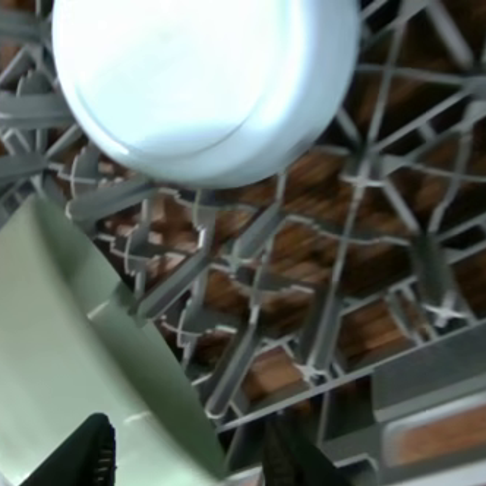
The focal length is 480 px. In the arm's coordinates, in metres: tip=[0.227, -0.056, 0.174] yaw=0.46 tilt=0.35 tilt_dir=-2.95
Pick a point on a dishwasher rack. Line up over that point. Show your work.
Dishwasher rack: at (485, 372)
Going straight down, the gripper lands at: (299, 227)
Error right in the picture ~ 0.087 m
Error up in the picture ~ -0.044 m
Picture right, in the arm's axes = (cos(yaw), sin(yaw)) = (cos(0.46), sin(0.46)) = (0.896, 0.444)
Picture up, in the arm's axes = (-sin(yaw), cos(yaw)) = (-0.444, 0.896)
Move = error right * picture right + error up * picture up = 0.087 * (0.896, 0.444) + (-0.044) * (-0.444, 0.896) = (0.097, -0.001) m
Target = tip + move = (0.227, -0.056) + (0.097, -0.001) = (0.324, -0.057) m
Length of the move = sqrt(0.097**2 + (-0.001)**2) = 0.097 m
Lined up to begin with (within 0.02 m)? 0.097 >= 0.02, so no
